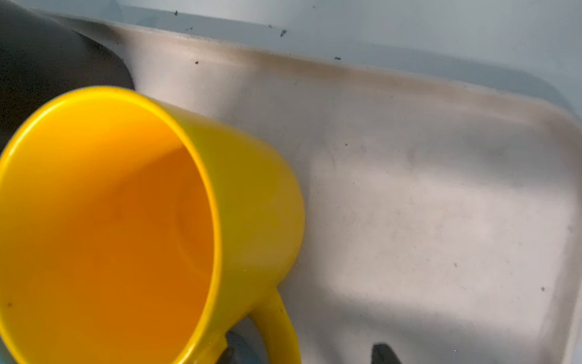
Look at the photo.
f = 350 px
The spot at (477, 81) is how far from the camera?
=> 16.4 centimetres
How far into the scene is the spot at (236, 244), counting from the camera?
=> 9.7 centimetres
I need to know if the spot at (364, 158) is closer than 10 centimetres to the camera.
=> nope
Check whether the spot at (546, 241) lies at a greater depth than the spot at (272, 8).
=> nope
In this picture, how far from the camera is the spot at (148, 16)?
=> 21.7 centimetres
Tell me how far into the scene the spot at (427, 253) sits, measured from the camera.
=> 16.7 centimetres
